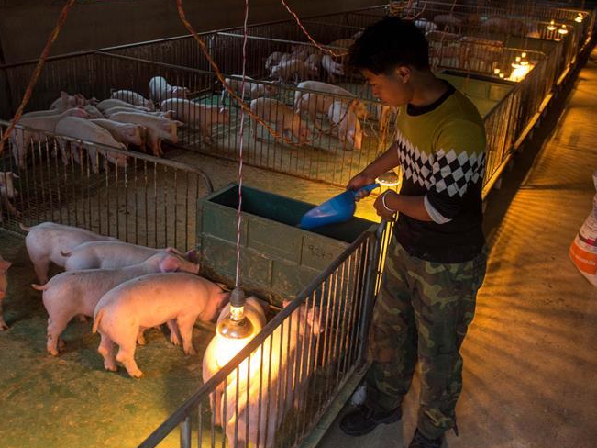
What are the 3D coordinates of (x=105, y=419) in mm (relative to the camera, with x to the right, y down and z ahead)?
(-1065, 1078, 3476)

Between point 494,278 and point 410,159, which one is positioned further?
point 494,278

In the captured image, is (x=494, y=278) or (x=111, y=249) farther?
(x=494, y=278)

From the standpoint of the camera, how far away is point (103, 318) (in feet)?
11.9

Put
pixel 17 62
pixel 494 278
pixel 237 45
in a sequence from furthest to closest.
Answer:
pixel 237 45, pixel 17 62, pixel 494 278

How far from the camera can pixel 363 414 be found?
364 cm

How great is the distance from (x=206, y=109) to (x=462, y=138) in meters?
5.77

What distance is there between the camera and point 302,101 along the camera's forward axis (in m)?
8.76

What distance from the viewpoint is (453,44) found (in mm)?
12044

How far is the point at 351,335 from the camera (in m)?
3.76

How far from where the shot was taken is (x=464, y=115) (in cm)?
269

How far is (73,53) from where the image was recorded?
8.16 m

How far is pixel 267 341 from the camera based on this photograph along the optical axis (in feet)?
11.5

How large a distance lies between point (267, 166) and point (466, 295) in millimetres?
4859

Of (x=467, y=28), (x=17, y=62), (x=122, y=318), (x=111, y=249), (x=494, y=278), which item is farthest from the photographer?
(x=467, y=28)

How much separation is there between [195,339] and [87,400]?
87 cm

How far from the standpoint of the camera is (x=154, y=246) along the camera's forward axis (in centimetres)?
552

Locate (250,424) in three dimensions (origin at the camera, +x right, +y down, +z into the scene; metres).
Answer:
(-0.23, 0.95, 3.01)

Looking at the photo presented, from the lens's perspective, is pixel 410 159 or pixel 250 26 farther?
pixel 250 26

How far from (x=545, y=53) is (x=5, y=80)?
9.07m

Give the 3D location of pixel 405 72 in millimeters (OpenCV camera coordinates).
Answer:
(435, -615, 2636)

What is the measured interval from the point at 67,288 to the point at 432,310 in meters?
2.18

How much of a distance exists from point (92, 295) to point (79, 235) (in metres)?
0.78
